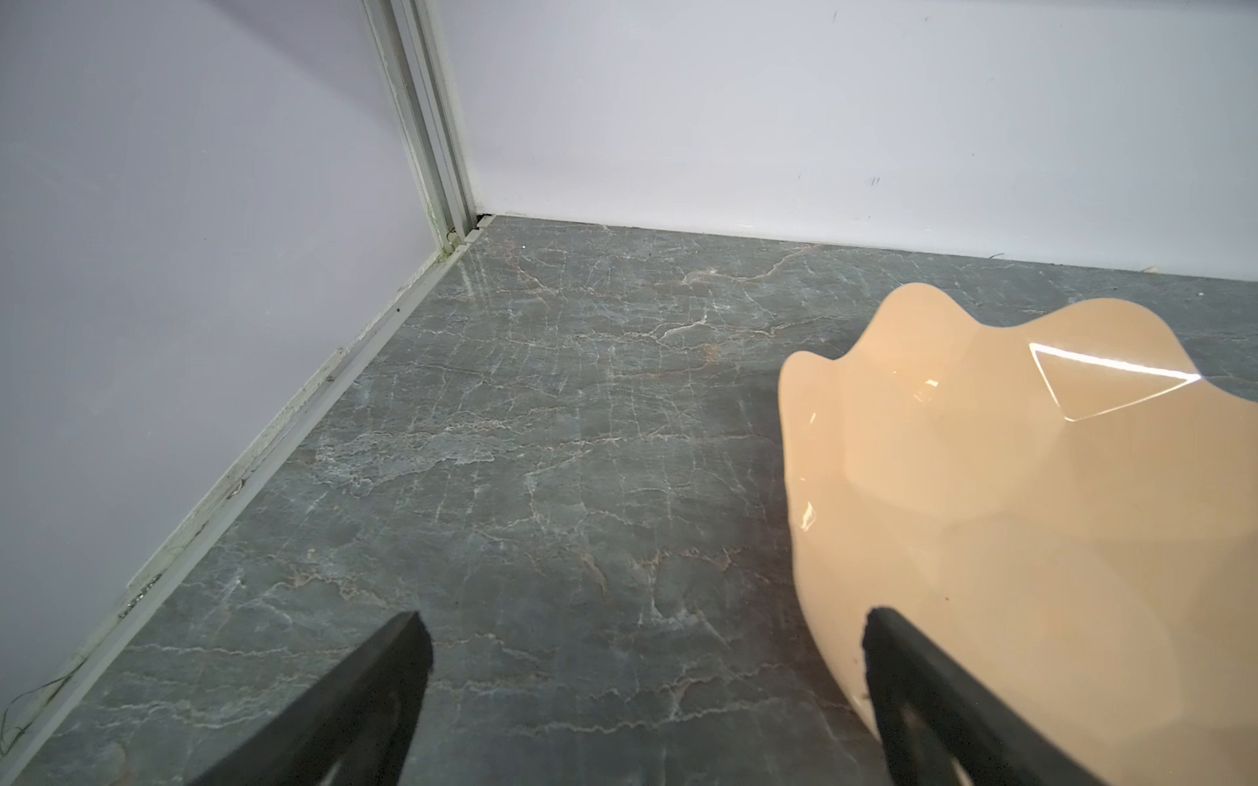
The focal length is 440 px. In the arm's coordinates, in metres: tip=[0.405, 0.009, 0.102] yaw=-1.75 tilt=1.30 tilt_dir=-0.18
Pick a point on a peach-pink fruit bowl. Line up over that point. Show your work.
Peach-pink fruit bowl: pixel (1008, 490)
Spot straight below the gripper: (629, 747)
Error right in the image ≈ 0.181 m
Error up in the image ≈ 0.087 m
Image right, in the arm's axes = (cos(yaw), sin(yaw)) = (cos(-1.75), sin(-1.75)) = (-0.178, -0.984)
Image up, in the arm's axes = (-sin(yaw), cos(yaw)) = (0.984, -0.178)
Move = error right · image right + error up · image up = 0.181 · (-0.178, -0.984) + 0.087 · (0.984, -0.178) = (0.053, -0.194) m
Target = tip + move = (0.405, 0.009) + (0.053, -0.194) = (0.458, -0.185) m
Length of the move = √(0.053² + (-0.194)²) = 0.201 m
Lined up already (within 0.02 m)? 0.201 ≥ 0.02, so no
